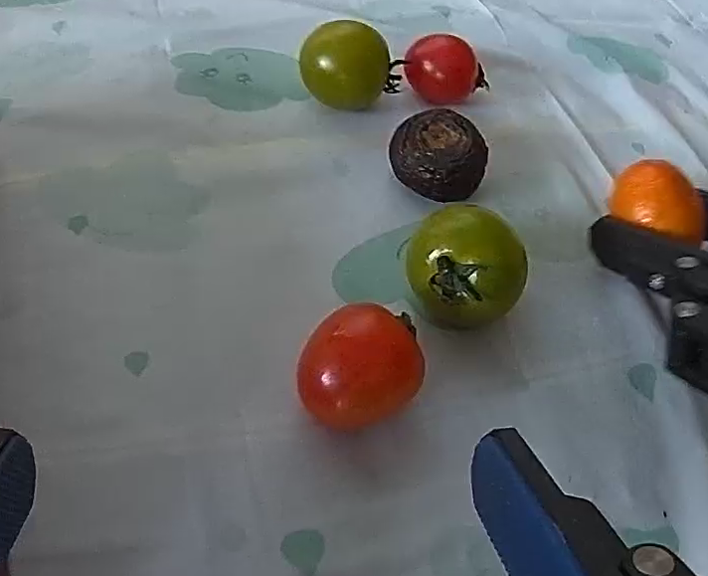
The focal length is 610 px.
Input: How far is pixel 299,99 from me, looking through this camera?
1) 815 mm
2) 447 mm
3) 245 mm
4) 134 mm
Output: 3) 245 mm
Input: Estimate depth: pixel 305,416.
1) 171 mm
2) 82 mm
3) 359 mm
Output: 1) 171 mm
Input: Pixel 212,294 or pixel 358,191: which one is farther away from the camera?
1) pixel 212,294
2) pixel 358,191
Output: 2) pixel 358,191
